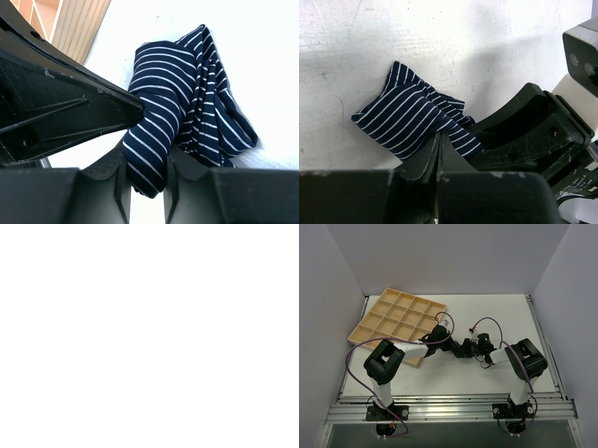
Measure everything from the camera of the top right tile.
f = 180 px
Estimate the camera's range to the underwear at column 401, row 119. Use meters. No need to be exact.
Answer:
Its depth is about 0.15 meters.
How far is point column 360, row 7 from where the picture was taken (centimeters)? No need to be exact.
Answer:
About 13 centimeters.
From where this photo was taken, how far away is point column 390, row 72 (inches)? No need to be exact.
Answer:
6 inches or so.
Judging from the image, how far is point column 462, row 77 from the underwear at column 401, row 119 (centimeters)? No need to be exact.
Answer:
Best guess: 9 centimeters.
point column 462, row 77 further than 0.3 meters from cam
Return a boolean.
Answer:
False
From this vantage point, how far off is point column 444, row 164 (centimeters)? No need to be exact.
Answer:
Depth: 8 centimeters.
